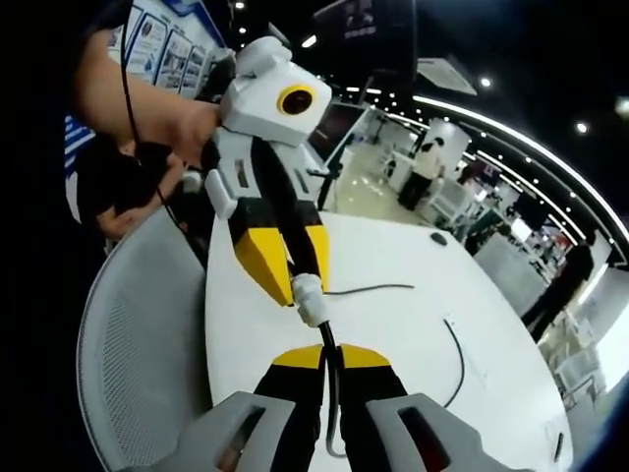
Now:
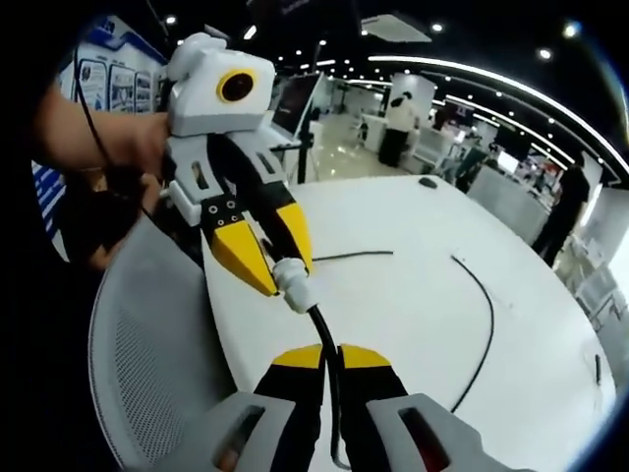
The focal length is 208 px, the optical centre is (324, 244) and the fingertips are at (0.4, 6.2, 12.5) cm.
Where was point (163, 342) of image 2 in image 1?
[153, 335]
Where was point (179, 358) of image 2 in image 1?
[164, 354]
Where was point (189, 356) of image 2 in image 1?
[175, 357]
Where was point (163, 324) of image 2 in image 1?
[157, 317]
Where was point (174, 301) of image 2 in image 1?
[172, 296]
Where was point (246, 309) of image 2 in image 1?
[238, 322]
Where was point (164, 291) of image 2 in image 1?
[165, 283]
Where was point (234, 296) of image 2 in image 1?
[230, 306]
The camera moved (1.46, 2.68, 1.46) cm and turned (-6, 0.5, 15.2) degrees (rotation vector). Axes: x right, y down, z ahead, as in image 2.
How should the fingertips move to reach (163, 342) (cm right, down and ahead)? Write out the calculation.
Same point in image 1: (153, 335)
Lens distortion: too large to triangulate
Depth by eye: about 18.8 cm
Right of the camera: about -21.0 cm
Down from the camera: about 12.8 cm
From the fingertips = (right, down, depth) - fingertips = (-21.0, 12.8, 18.8) - (0.4, 6.2, 12.5) = (-21.4, 6.6, 6.3) cm
Between the fingers? no
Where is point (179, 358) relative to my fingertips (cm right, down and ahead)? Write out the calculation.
Same point in image 1: (164, 354)
Lens distortion: too large to triangulate
Depth by eye: about 19.8 cm
Right of the camera: about -19.6 cm
Down from the camera: about 15.4 cm
From the fingertips = (right, down, depth) - fingertips = (-19.6, 15.4, 19.8) - (0.4, 6.2, 12.5) = (-20.0, 9.2, 7.3) cm
Between the fingers? no
